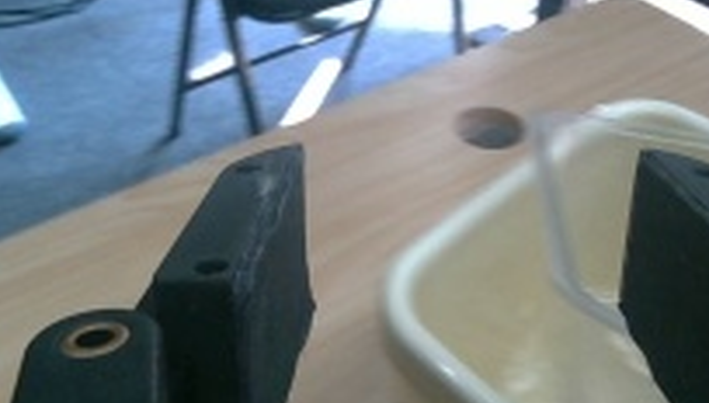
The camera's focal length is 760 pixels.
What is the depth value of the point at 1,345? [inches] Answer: I'd say 15.6 inches.
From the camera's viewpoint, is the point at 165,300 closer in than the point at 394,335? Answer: yes
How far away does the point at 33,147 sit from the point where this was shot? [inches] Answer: Depth: 58.5 inches.
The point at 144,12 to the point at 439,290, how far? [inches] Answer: Just about 69.4 inches.
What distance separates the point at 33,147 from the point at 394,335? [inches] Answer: They're about 55.9 inches apart.
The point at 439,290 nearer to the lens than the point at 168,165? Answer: yes
